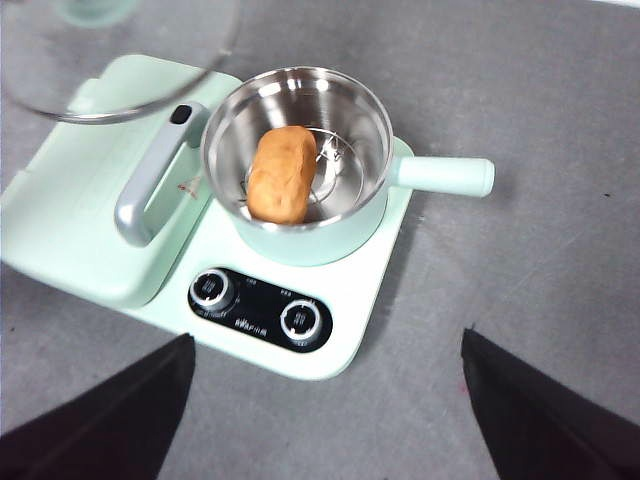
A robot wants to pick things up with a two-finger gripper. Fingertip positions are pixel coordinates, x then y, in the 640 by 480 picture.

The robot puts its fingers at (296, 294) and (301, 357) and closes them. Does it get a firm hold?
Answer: Yes

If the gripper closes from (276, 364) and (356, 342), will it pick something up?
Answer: No

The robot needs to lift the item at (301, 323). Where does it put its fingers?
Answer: [[274, 338], [331, 311]]

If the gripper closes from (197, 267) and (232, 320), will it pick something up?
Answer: Yes

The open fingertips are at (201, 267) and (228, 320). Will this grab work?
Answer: Yes

